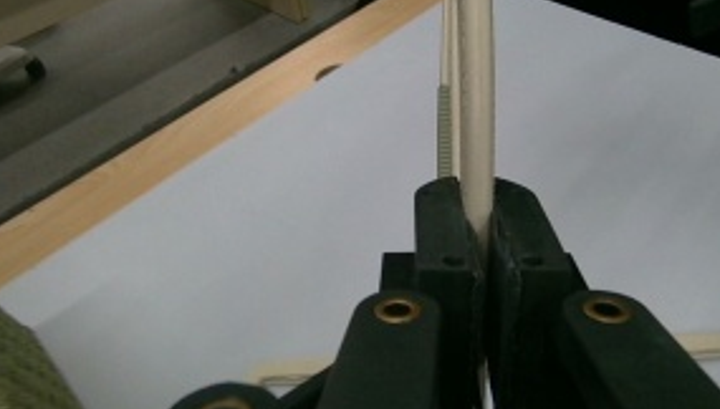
Subtracting the depth of the point at [16, 210] from that of the point at [44, 119] gives 0.23 m.
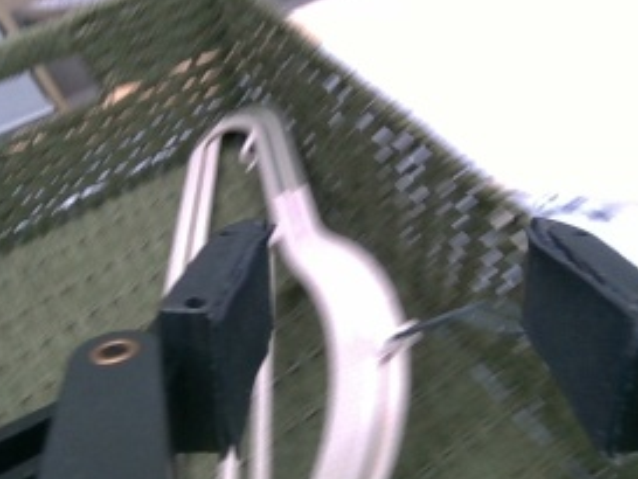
Subtracting the depth of the point at [181, 384] from that of the point at [494, 101] gives 0.29 m.
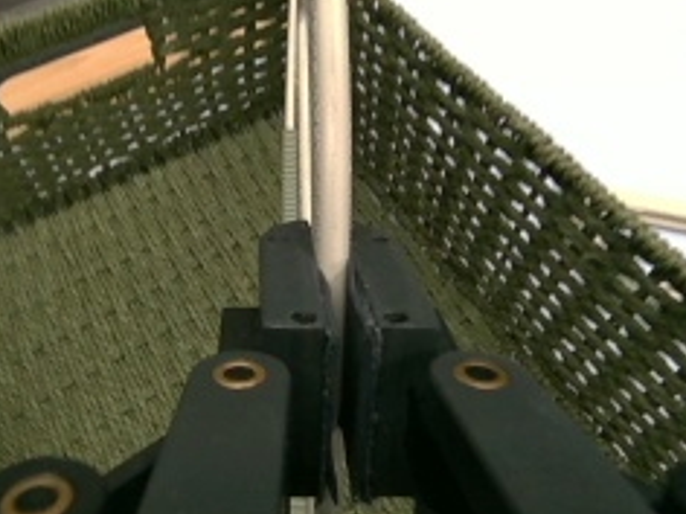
Subtracting the depth of the point at [556, 210] from that of the point at [626, 146] gives 0.16 m.
